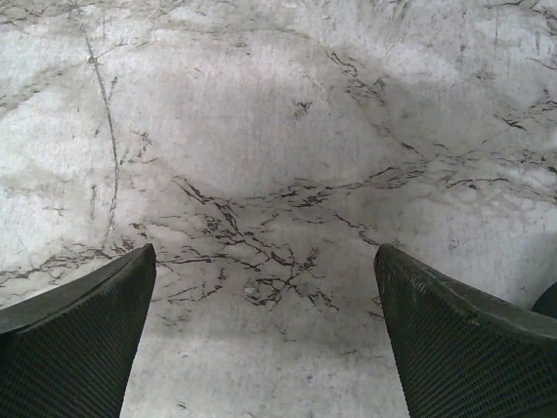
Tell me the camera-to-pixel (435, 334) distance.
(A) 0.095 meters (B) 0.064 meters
(A)
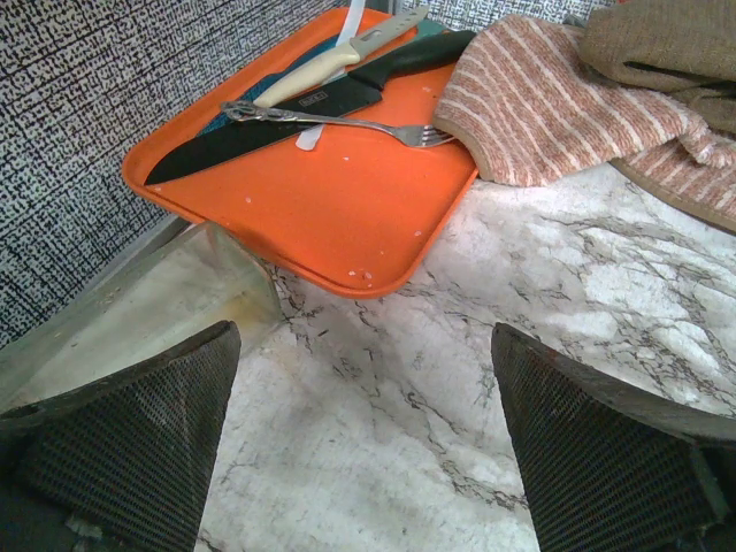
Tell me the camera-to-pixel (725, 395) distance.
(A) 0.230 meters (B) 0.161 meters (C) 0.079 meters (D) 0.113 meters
(A)
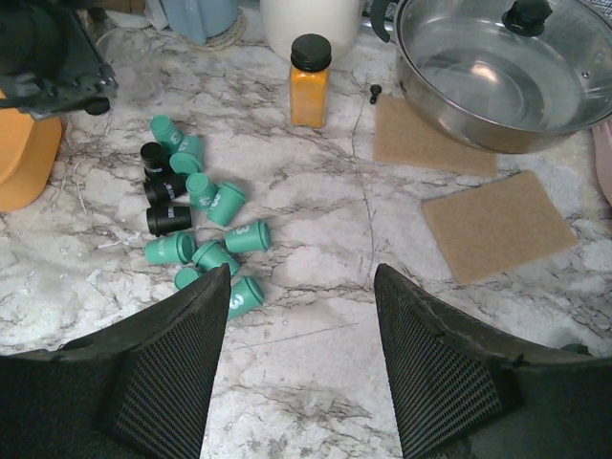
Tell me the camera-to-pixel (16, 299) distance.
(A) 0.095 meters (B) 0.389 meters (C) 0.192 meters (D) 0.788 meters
(B)
